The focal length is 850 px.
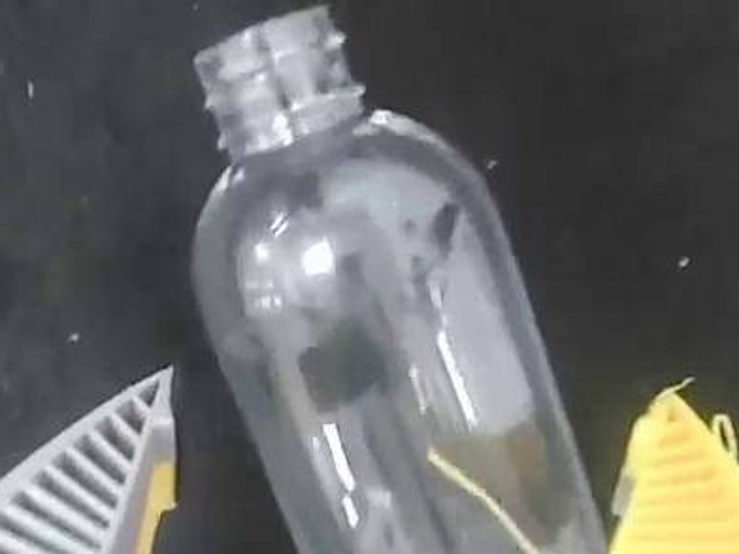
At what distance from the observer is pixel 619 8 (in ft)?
0.573

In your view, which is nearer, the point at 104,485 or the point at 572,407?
the point at 104,485

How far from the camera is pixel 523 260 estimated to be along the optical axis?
169mm

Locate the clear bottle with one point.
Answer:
(400, 381)

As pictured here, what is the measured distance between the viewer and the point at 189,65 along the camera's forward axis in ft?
0.520

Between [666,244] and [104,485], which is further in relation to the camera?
[666,244]

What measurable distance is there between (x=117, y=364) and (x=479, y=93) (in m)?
0.087

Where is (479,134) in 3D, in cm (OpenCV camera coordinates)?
(2.1, -2.8, 16.9)

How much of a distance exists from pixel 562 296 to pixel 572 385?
1.7 centimetres

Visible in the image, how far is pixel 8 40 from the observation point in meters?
0.154

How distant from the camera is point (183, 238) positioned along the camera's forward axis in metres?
0.158

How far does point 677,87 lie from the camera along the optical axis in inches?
6.91

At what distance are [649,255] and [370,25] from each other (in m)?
0.071

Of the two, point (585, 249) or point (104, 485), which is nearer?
point (104, 485)

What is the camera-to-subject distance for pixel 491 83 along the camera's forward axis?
17.0 cm

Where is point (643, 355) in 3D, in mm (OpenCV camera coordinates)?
(53, 15, 172)

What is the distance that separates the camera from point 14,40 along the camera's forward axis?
15.4 cm
